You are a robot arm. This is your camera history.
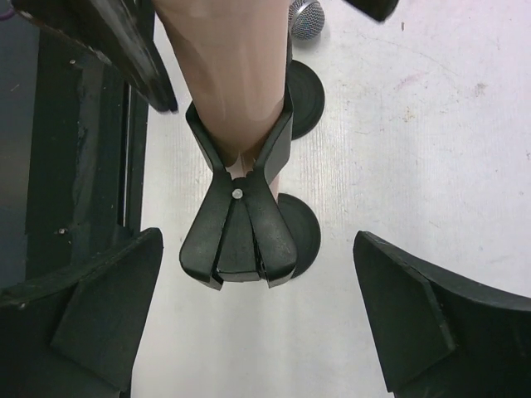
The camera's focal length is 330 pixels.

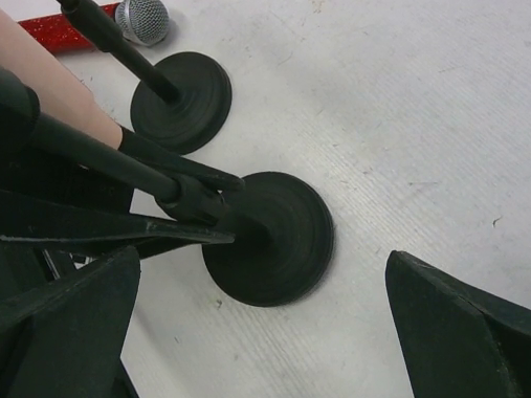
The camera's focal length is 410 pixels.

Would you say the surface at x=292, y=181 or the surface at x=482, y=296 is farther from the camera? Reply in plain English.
Of the surface at x=292, y=181 and the surface at x=482, y=296, the more remote from the camera is the surface at x=292, y=181.

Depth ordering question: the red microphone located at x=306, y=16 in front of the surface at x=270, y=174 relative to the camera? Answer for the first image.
No

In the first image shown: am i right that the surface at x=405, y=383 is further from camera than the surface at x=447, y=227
No

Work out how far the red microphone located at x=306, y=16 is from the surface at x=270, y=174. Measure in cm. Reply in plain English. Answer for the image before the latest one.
Measured point to point, the red microphone located at x=306, y=16 and the surface at x=270, y=174 are 34.6 cm apart.

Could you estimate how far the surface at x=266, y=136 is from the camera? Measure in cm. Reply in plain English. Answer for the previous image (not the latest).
The z-distance from the camera to the surface at x=266, y=136 is 12.4 cm.

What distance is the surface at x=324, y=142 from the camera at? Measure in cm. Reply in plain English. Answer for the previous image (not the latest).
In camera coordinates, the surface at x=324, y=142 has a depth of 42.5 cm.

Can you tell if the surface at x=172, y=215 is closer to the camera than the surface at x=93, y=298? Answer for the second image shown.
No

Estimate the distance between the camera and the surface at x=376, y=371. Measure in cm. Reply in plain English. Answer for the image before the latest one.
As far as I can tell, the surface at x=376, y=371 is 38.8 cm from the camera.

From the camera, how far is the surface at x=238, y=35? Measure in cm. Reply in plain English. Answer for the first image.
As far as I can tell, the surface at x=238, y=35 is 8.2 cm from the camera.

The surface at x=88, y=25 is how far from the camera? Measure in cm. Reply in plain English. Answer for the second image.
The distance from the camera to the surface at x=88, y=25 is 29.6 cm.

